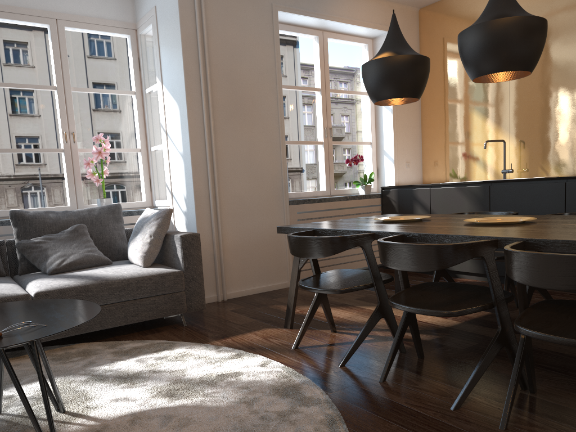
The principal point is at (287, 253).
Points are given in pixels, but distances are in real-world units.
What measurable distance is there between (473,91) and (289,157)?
47678 mm

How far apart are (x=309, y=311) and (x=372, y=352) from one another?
17.9 inches

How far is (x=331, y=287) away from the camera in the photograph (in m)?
2.63

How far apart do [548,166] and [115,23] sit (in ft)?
13.6

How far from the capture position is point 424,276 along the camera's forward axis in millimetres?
4836

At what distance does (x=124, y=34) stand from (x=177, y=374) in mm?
3472

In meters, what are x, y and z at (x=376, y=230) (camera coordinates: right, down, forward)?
(0.45, -0.12, 2.55)

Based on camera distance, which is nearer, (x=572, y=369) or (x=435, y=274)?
(x=572, y=369)

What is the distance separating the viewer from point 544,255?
1.56 metres

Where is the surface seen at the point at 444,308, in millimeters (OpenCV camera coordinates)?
(646, 228, 2059)

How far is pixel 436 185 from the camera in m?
4.73

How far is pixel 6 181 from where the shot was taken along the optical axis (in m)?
50.6

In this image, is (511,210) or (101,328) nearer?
(101,328)

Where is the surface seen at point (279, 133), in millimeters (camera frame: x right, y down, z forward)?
(-74, -1091, 4510)

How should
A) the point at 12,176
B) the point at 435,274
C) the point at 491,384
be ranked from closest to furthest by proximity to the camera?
the point at 491,384 → the point at 435,274 → the point at 12,176

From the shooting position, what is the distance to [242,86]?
427 cm

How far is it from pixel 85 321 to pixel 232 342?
4.34ft

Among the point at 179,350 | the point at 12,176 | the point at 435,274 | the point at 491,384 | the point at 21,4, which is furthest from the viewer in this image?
the point at 12,176

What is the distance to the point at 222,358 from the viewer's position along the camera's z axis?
2.75 metres

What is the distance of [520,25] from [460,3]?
10.5 feet

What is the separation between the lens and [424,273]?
498 centimetres

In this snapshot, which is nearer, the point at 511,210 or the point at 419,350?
the point at 419,350

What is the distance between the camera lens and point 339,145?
5908 centimetres
